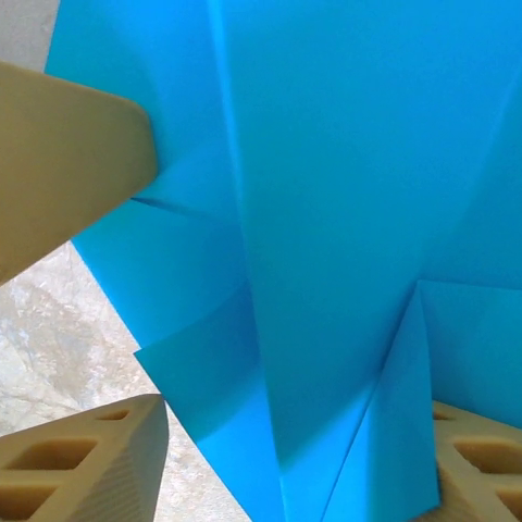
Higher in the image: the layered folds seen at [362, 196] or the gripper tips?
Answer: the layered folds seen at [362, 196]
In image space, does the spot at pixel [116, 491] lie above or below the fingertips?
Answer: below
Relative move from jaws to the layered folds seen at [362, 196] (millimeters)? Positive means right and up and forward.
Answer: (16, 47, 7)
